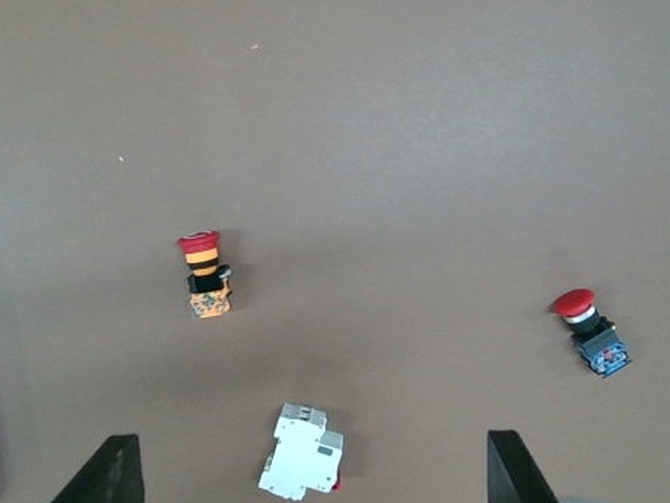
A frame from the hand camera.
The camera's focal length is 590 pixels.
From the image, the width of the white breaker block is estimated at 6 cm.
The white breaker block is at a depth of 55 cm.
